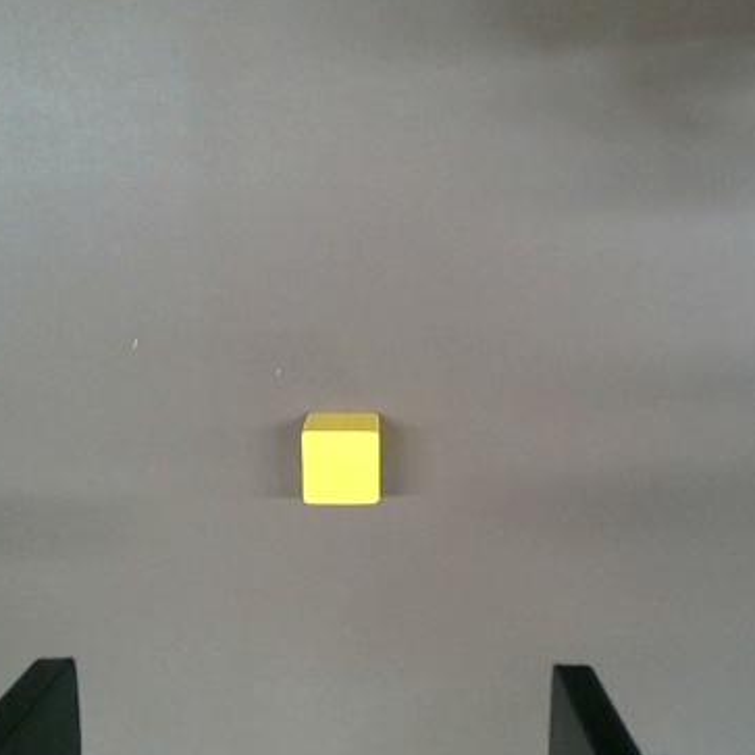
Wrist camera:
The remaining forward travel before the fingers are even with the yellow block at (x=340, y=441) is 346 mm.
